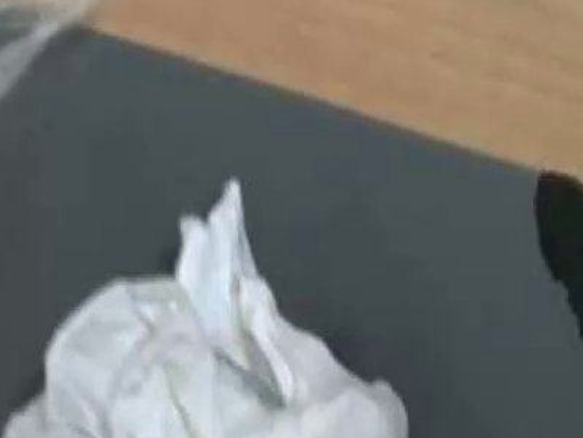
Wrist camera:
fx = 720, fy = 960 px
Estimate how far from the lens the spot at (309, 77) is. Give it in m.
Approximately 0.256 meters.
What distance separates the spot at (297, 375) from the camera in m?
Approximately 0.148 meters.
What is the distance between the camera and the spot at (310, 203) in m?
Approximately 0.195 meters.
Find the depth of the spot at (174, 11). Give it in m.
Approximately 0.260 meters.
